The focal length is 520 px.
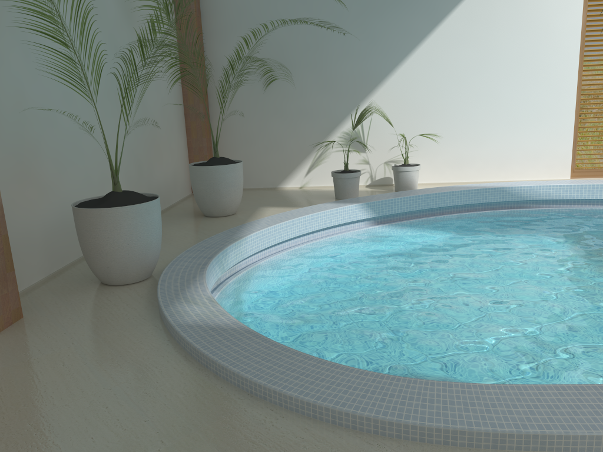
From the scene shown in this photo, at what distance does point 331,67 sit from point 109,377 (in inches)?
241

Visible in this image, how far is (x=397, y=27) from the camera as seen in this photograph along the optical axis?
7522mm

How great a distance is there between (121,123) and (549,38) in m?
5.90

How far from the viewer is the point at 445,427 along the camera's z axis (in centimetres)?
203

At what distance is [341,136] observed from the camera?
7.97 m

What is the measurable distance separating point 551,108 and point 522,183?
4.25 feet

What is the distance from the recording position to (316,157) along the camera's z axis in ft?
26.5

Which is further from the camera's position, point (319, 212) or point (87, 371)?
point (319, 212)

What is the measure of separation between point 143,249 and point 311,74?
472 centimetres

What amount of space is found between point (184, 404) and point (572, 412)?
166 cm

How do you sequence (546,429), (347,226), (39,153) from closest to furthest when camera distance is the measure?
1. (546,429)
2. (39,153)
3. (347,226)

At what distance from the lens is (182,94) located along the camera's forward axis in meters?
7.74

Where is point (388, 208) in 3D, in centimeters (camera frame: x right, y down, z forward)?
(111, -22, 665)

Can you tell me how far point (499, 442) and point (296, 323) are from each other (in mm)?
2014

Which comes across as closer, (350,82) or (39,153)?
(39,153)

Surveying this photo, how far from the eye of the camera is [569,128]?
7.60 metres

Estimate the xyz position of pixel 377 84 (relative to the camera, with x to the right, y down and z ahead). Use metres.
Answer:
(1.13, -2.10, 7.74)

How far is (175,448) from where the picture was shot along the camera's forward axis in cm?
210

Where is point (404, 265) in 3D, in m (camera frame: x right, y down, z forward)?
(0.99, 0.38, 5.05)

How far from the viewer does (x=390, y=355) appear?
3308 mm

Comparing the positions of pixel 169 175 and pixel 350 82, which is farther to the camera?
pixel 350 82

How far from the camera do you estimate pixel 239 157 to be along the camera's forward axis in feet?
26.9

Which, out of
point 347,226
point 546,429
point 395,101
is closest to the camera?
point 546,429
